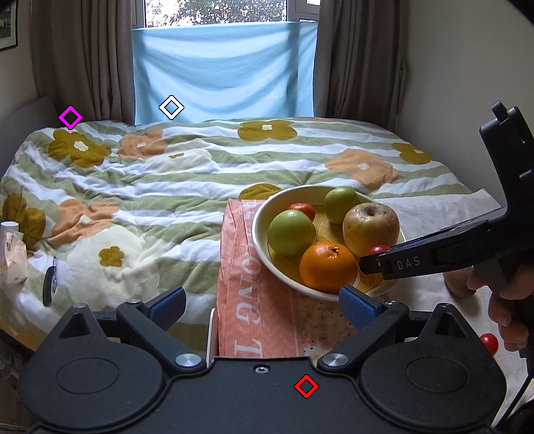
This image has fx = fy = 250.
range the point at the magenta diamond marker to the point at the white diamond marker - 67.6 centimeters
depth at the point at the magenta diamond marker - 105.2 centimeters
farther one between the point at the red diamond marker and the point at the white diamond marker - the point at the white diamond marker
